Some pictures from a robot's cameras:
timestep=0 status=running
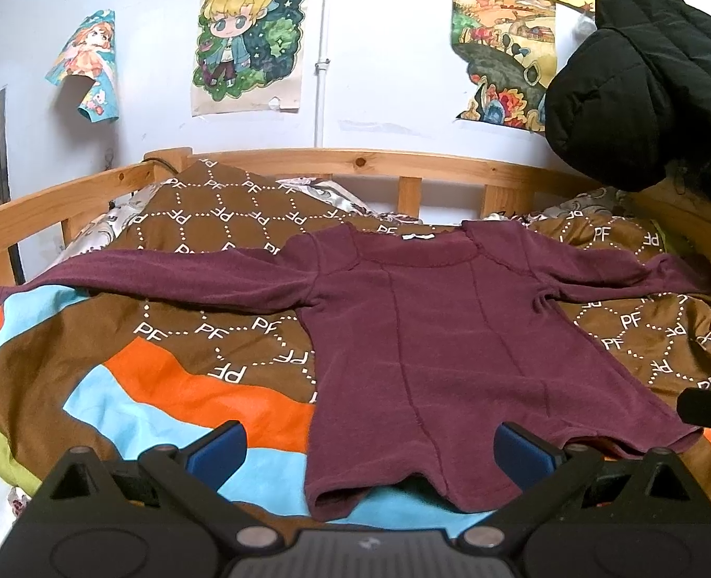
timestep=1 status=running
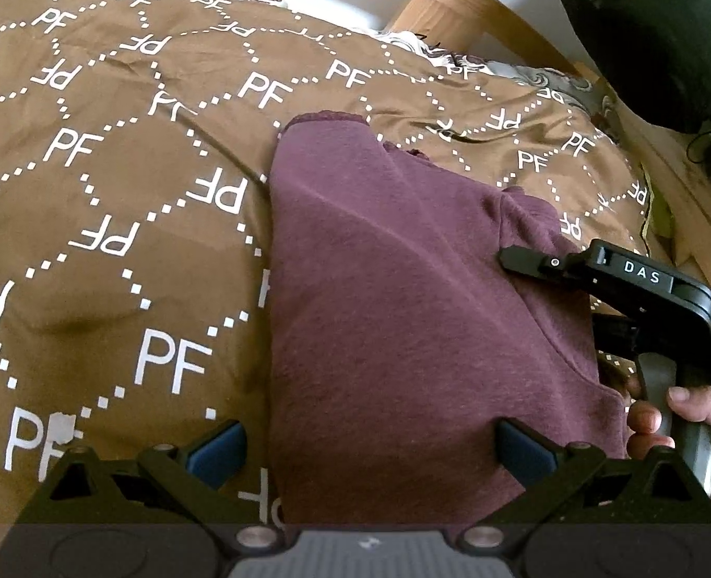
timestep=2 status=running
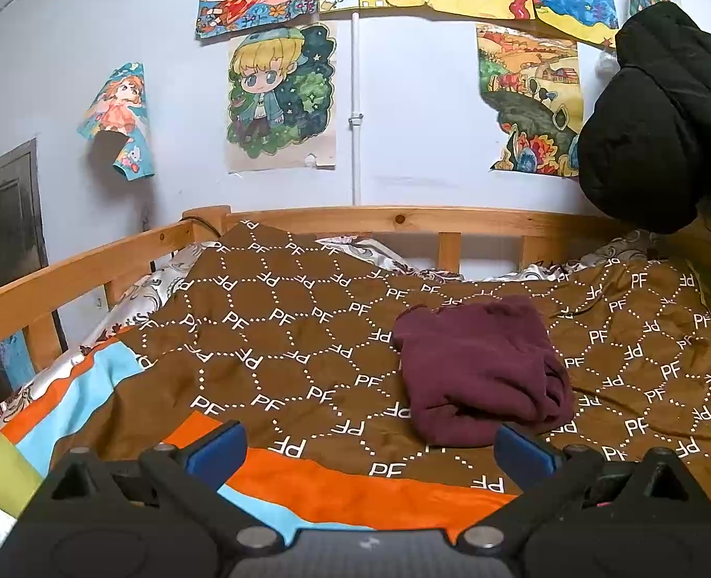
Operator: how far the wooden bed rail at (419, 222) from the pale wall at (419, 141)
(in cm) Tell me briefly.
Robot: Around 19.2 cm, point to point.
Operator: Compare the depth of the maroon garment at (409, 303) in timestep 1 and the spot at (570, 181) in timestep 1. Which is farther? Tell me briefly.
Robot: The spot at (570, 181) in timestep 1, I'd say.
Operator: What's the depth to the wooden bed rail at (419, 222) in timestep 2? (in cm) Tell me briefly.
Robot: Around 80.1 cm.
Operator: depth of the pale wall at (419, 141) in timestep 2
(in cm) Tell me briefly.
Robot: Looks like 81.6 cm.
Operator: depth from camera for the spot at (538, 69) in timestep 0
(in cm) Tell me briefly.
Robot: 73.4 cm or so.
